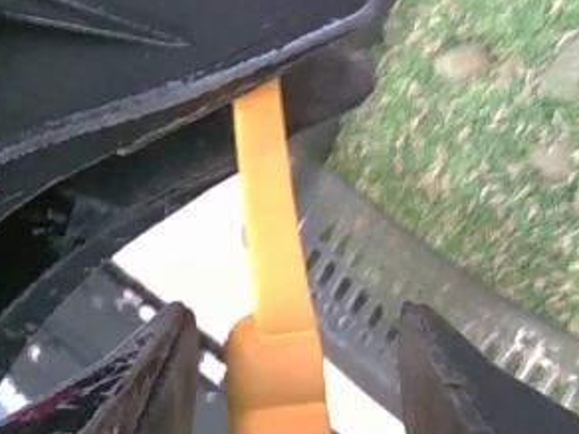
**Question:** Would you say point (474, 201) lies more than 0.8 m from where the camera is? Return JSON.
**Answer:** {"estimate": false}

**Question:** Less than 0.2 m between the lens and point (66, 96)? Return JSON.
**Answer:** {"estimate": true}

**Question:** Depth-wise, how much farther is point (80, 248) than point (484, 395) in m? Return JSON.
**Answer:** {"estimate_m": 0.068}

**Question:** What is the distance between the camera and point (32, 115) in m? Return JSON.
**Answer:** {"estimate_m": 0.136}

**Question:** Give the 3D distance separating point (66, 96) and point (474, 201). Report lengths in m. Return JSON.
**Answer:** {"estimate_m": 0.267}

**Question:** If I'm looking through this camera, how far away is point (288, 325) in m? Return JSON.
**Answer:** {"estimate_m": 0.126}

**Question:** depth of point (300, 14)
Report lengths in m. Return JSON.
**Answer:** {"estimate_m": 0.139}

